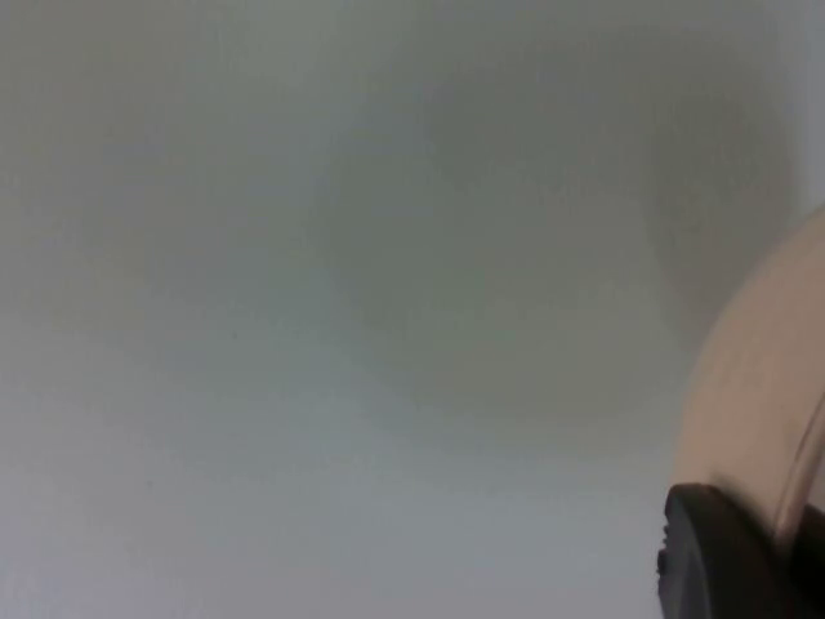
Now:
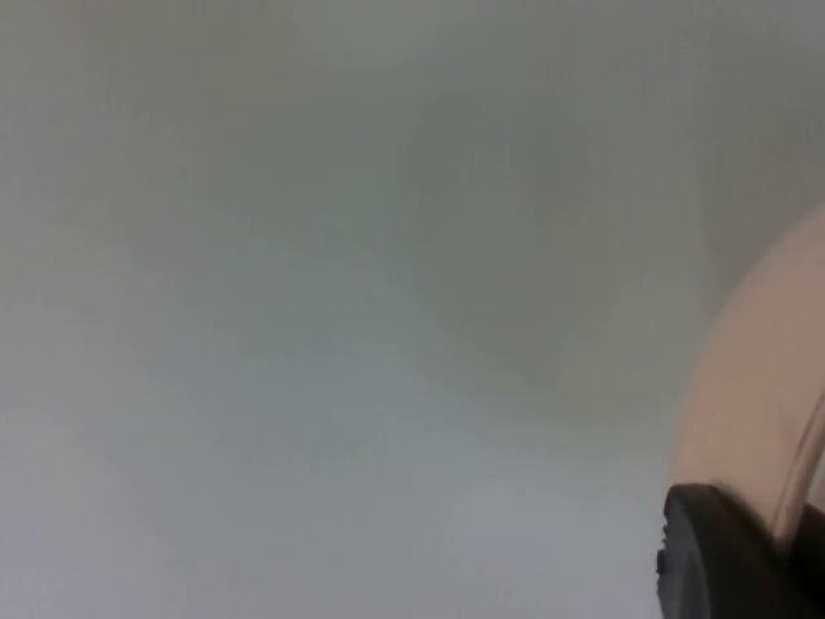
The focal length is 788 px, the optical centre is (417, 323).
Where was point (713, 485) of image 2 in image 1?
on the gripper
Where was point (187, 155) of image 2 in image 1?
[16, 223]
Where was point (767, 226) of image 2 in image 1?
[618, 194]
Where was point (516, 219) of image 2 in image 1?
[370, 230]
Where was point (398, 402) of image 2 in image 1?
[287, 434]
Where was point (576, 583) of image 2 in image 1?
[499, 577]
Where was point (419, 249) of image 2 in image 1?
[278, 277]
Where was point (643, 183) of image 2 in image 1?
[490, 173]
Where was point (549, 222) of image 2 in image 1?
[404, 227]
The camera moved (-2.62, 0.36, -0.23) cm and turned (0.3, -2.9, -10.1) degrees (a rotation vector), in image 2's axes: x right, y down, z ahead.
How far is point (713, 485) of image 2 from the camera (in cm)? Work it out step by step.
Match in image 1: it moves with the camera, so can't triangulate
Depth by eye: about 11.9 cm
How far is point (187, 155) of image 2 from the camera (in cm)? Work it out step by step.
Match in image 1: (16, 223)
Lens distortion: small
Corrected for the turn = (16, 223) rotated by (-0.3, 2.9, 10.1) degrees = (88, 166)
Disparity in x = 88 - 187 = -99 px
Pixels from centre = 88 - 417 = -329 px
Depth = (focal length * move right - pixels from centre * move ahead) / disparity = (788 * (-2.62) - (-329) * (-0.23)) / (-99) = (-2064.56 - 75.67) / (-99) = -2140.23 / (-99) = 21.6 cm
